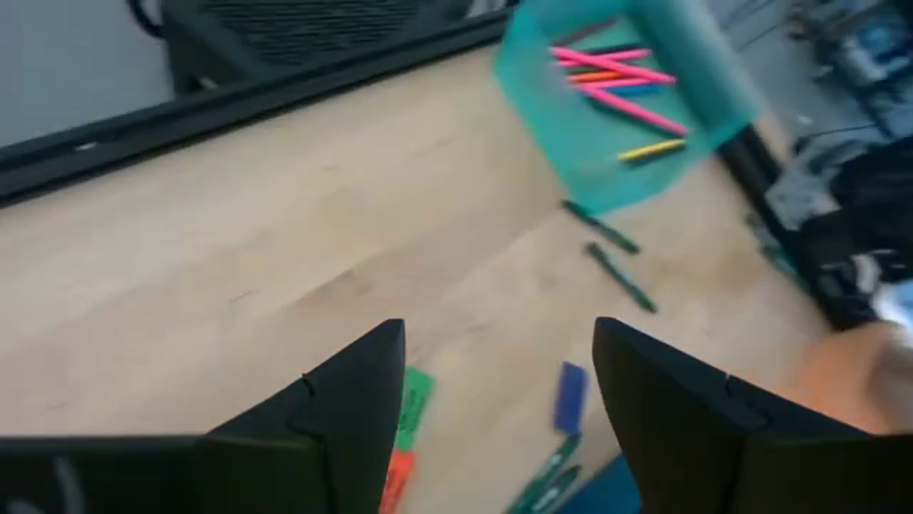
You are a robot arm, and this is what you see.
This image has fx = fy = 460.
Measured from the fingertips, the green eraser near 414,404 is 19 cm away.
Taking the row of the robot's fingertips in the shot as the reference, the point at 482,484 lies below it.
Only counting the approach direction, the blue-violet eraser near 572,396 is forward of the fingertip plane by 19 cm.
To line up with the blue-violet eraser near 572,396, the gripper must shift right.
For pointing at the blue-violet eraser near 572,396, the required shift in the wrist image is down.
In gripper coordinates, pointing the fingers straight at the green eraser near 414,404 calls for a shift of 4 cm to the left and 13 cm down.
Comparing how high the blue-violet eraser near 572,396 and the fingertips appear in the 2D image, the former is lower.
